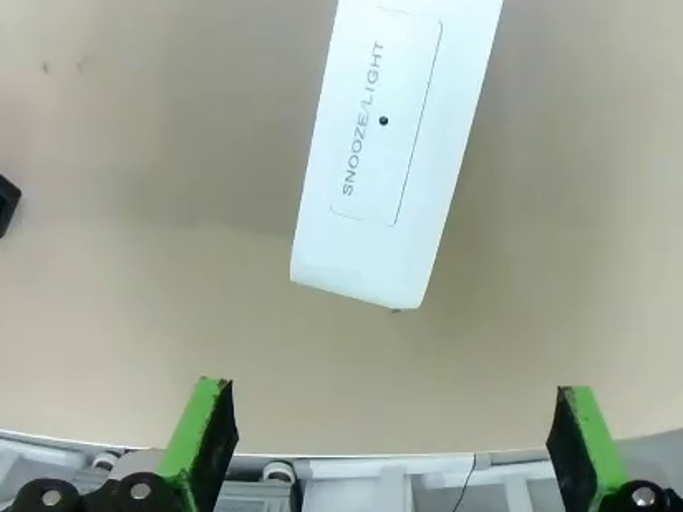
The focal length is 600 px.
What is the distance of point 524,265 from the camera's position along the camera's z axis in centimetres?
26.7

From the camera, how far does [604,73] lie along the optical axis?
8.93 inches

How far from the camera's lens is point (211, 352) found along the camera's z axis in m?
0.300

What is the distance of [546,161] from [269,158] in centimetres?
12.0

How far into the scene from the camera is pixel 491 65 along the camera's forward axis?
23.0cm

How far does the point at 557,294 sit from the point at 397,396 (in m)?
0.097

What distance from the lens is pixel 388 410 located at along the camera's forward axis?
0.308 m

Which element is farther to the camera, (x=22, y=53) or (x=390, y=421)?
(x=390, y=421)

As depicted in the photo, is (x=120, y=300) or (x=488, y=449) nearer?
(x=120, y=300)

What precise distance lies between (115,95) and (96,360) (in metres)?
0.148

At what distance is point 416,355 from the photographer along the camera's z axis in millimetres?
292

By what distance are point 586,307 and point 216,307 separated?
180 millimetres

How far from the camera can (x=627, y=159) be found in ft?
0.792

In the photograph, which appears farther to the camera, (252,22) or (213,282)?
(213,282)

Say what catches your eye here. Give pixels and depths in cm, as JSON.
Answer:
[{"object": "white box", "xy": [402, 101], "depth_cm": 17.2}]

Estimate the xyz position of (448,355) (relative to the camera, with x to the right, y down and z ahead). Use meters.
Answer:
(0.053, 0.050, 0.291)

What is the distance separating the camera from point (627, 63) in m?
0.224

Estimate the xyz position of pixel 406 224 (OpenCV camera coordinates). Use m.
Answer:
(0.021, -0.010, 0.189)
